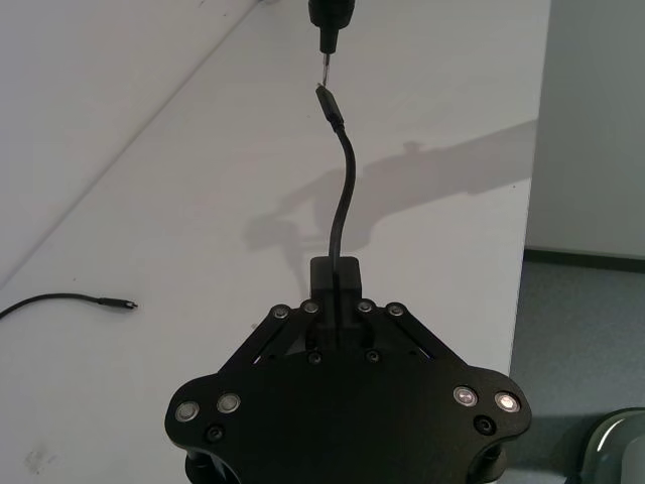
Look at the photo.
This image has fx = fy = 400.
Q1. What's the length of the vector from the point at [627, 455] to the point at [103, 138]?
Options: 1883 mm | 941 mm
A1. 941 mm

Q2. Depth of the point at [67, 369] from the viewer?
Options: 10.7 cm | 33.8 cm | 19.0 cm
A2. 33.8 cm

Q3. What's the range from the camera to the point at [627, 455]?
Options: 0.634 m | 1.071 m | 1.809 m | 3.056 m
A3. 0.634 m

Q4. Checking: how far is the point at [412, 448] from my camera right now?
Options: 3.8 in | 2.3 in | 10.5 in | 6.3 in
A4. 3.8 in

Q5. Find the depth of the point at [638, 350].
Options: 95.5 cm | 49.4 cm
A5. 95.5 cm

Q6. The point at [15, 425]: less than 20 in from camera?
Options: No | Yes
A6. Yes

